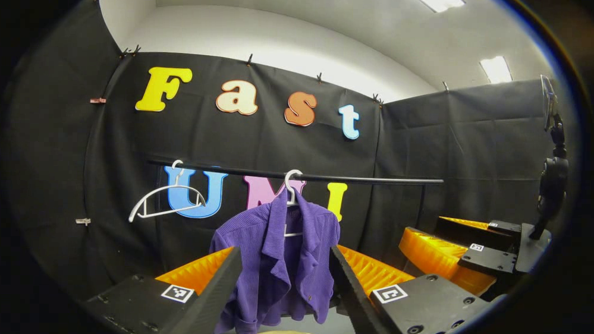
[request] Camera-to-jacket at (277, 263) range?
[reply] Looks like 15.0 inches.
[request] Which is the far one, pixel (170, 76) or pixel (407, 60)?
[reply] It's pixel (407, 60).
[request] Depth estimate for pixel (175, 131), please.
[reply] That's 30.7 inches.
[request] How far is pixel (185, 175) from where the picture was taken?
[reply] About 31.4 inches from the camera.
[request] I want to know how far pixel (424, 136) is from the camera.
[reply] Estimated at 36.5 inches.
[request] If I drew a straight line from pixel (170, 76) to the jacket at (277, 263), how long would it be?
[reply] It's about 43.5 inches.
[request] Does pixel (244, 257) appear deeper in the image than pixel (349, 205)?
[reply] No
